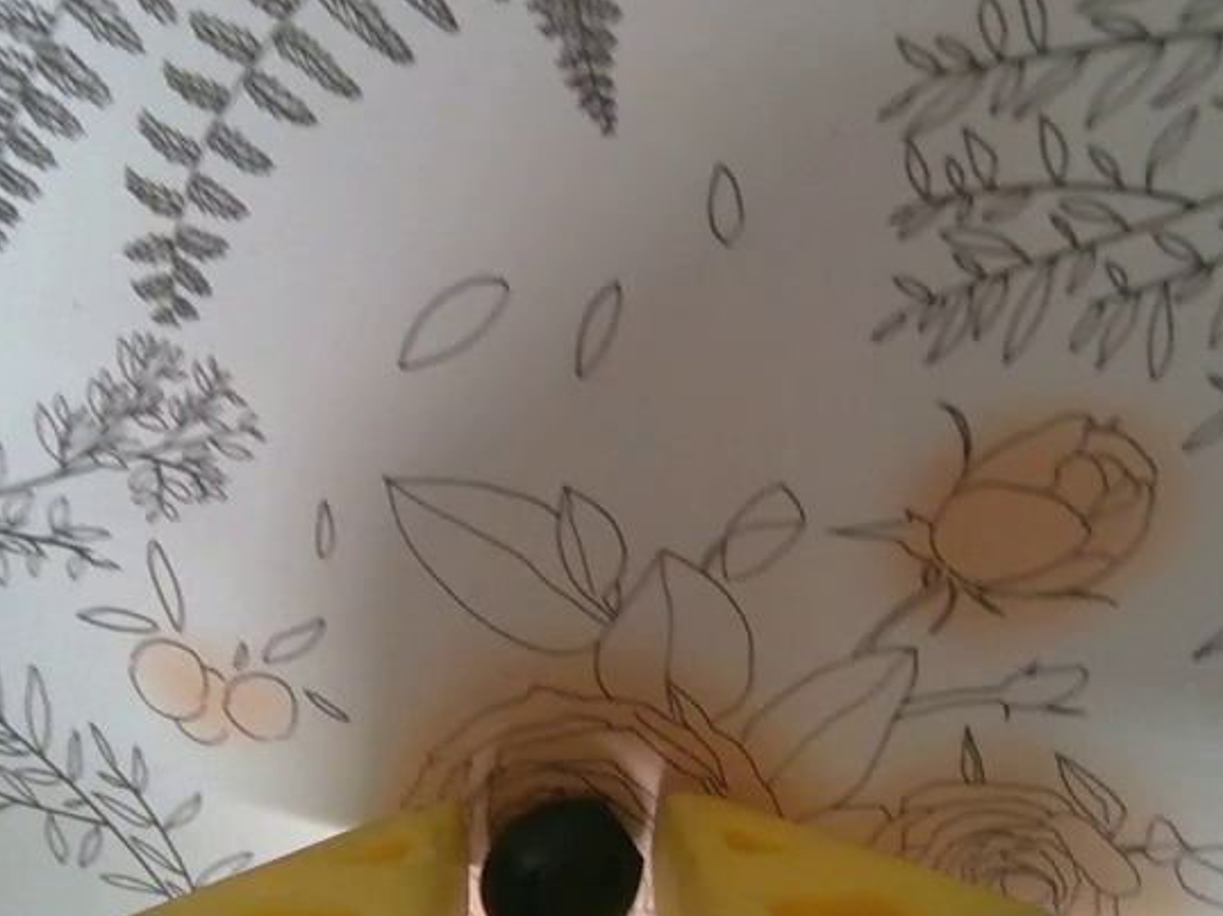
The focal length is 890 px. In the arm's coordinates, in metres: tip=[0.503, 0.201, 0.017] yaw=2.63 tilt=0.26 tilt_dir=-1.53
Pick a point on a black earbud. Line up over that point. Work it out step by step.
Black earbud: pixel (562, 867)
Spot straight below the gripper: (563, 842)
Gap right in the image ≈ 0.000 m
Gap up in the image ≈ 0.001 m
Image right, in the arm's axes = (cos(yaw), sin(yaw)) = (cos(2.63), sin(2.63)) = (-0.872, 0.490)
Image up, in the arm's axes = (-sin(yaw), cos(yaw)) = (-0.490, -0.872)
Move = gap right × image right + gap up × image up = 0.000 × (-0.872, 0.490) + 0.001 × (-0.490, -0.872) = (0.000, -0.001) m
Target = tip + move = (0.503, 0.201) + (0.000, -0.001) = (0.503, 0.200) m
Distance to move = √(0.000² + (-0.001)²) = 0.001 m
Lined up before moving (within 0.02 m)? 0.001 < 0.02, so yes
